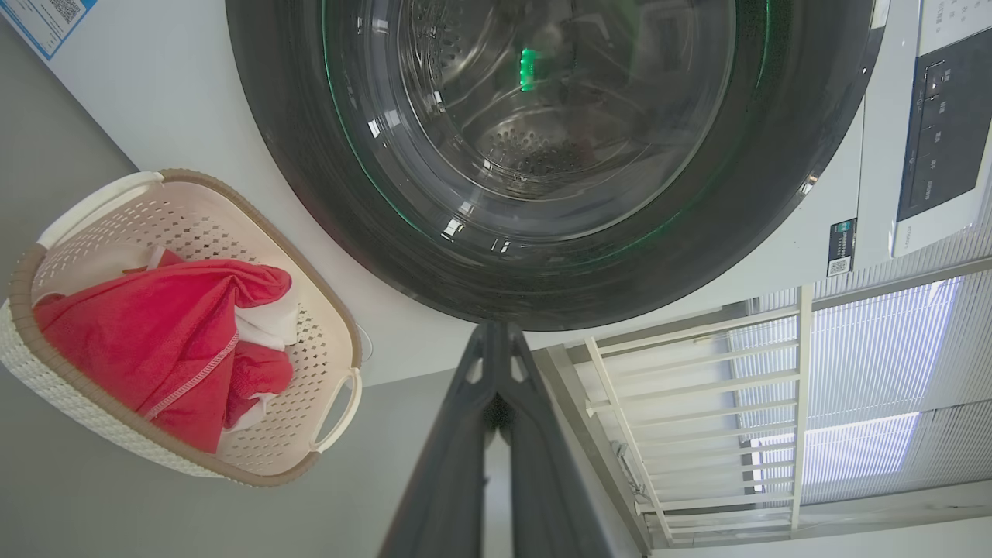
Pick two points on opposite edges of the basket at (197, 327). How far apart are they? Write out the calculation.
True size: about 24.8 cm
Opposite edges: (100, 434), (282, 236)
Apparent size = sqrt((282 - 100)^2 + (434 - 236)^2) = 269 px
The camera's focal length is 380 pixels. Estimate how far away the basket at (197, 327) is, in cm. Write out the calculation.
Distance = focal length * true size / apparent size = 380 * 24.8 / 269 = 35.0 cm
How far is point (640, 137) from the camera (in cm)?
35.1
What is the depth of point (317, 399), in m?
0.467
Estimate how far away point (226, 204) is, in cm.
39.8
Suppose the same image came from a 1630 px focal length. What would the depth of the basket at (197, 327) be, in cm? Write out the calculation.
Distance = focal length * true size / apparent size = 1630 * 24.8 / 269 = 150.3 cm
